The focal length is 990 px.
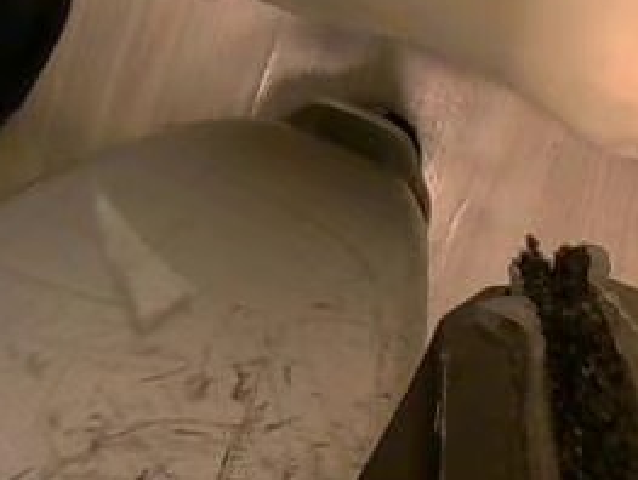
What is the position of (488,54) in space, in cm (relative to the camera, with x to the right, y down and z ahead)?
(3.9, -4.3, 22.2)

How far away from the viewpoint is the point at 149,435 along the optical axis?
0.350ft

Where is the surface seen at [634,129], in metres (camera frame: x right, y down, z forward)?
(0.074, -0.026, 0.224)

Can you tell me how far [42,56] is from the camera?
0.67 meters

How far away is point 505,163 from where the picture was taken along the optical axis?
663mm

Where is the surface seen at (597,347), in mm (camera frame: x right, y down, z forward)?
(23, 9, 78)

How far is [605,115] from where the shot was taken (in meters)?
0.22

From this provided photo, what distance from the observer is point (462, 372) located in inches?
3.01

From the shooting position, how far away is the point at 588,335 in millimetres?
80

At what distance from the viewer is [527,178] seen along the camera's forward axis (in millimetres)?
664

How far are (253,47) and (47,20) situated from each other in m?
0.13

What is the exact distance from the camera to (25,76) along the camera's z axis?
66.8 cm

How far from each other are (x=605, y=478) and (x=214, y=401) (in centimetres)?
5.6

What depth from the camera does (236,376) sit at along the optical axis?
0.392ft
